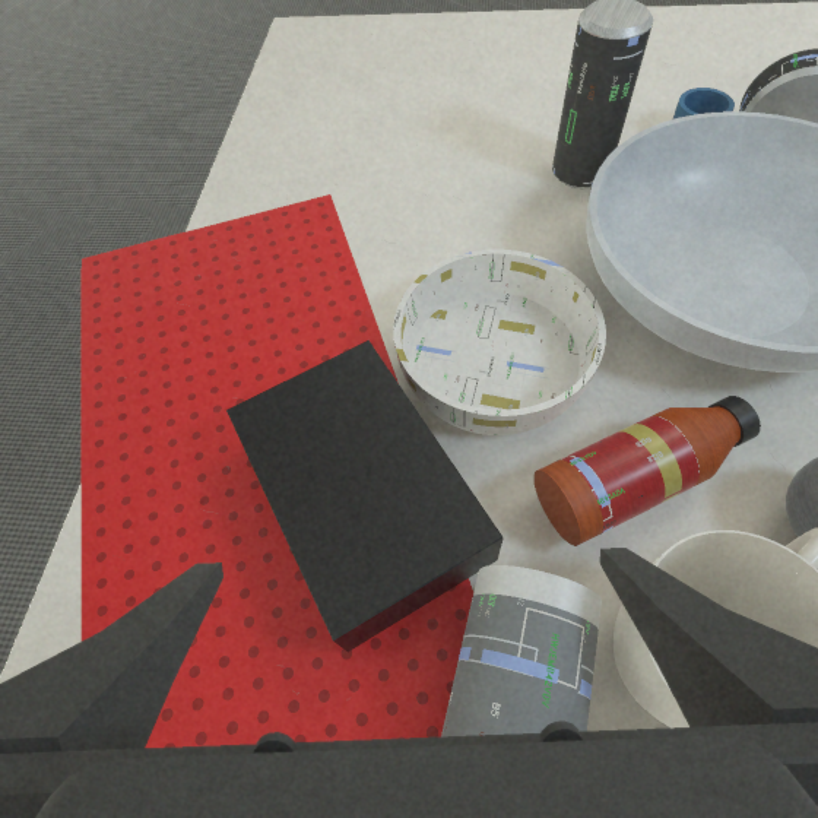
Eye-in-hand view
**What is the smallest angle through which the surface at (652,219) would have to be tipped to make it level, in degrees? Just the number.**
27

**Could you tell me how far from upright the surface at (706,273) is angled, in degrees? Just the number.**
90

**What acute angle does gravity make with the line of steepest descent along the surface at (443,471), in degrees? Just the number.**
90

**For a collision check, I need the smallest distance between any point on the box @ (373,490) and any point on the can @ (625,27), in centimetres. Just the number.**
26.3

